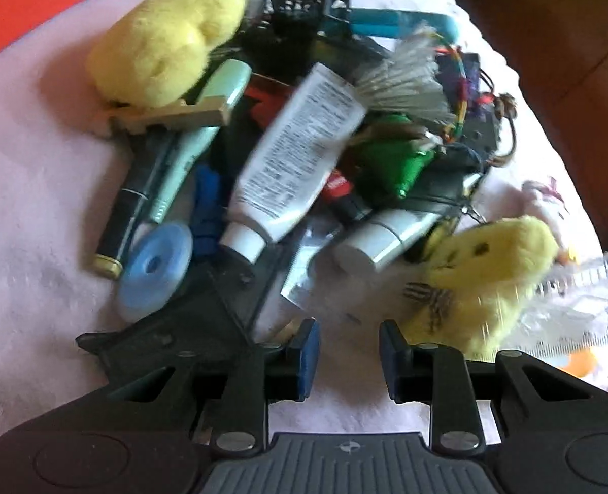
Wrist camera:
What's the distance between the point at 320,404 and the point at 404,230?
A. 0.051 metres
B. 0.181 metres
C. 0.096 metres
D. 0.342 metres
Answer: C
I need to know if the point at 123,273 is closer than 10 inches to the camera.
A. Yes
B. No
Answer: A
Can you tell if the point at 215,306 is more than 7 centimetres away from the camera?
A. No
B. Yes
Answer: B
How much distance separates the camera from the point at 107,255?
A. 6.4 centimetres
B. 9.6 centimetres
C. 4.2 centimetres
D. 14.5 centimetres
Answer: D
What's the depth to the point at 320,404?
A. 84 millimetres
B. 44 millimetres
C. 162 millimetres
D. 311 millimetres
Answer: C
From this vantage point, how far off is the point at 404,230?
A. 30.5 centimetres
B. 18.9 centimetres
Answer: B
